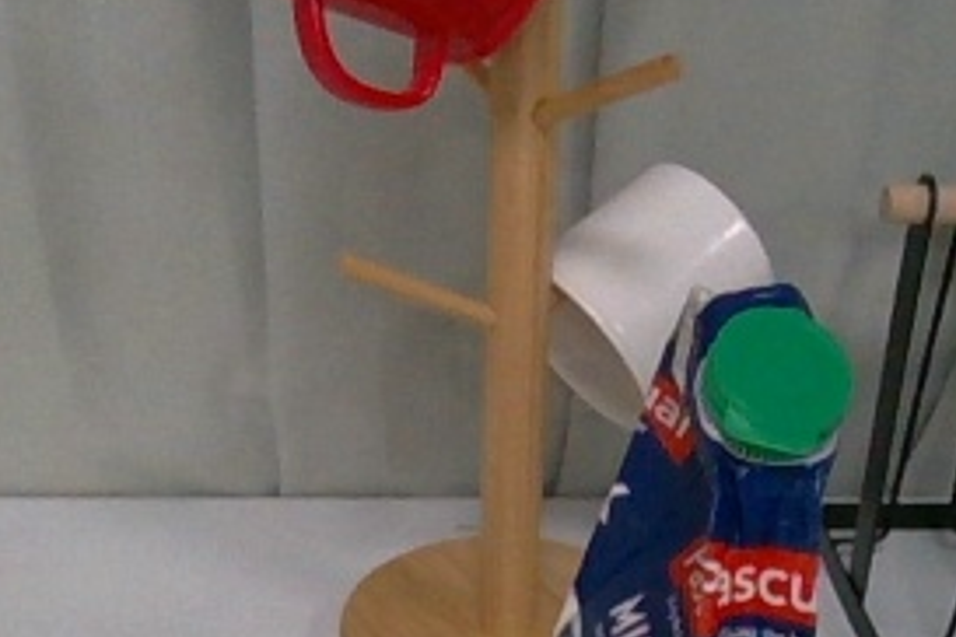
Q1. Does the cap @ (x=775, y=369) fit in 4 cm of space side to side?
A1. Yes

